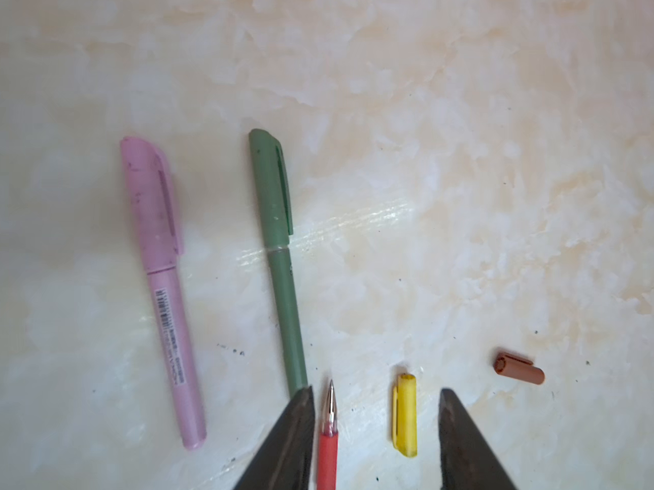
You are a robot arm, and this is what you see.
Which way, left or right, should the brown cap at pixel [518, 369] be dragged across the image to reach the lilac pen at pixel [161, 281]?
left
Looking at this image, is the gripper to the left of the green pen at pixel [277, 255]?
no
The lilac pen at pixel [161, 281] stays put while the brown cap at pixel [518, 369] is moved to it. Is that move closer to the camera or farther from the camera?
closer
